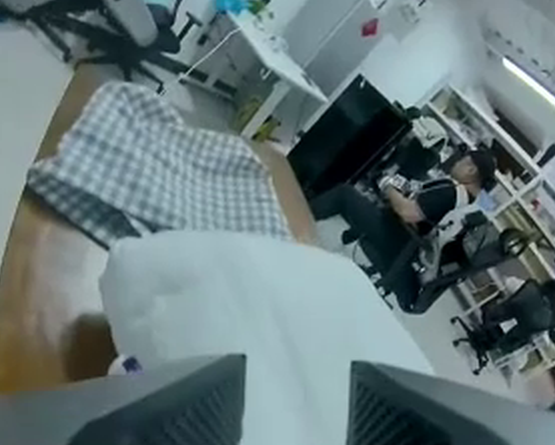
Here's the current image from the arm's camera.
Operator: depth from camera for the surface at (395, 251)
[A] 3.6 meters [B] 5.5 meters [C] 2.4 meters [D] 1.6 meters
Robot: D
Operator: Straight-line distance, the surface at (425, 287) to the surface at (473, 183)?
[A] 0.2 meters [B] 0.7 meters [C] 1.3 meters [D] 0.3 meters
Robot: B
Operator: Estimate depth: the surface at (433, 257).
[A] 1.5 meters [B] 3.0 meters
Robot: A
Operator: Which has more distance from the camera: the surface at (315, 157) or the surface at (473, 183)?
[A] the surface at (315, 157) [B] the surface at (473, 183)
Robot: A
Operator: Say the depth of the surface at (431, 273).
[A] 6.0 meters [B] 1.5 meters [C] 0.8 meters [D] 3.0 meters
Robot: B
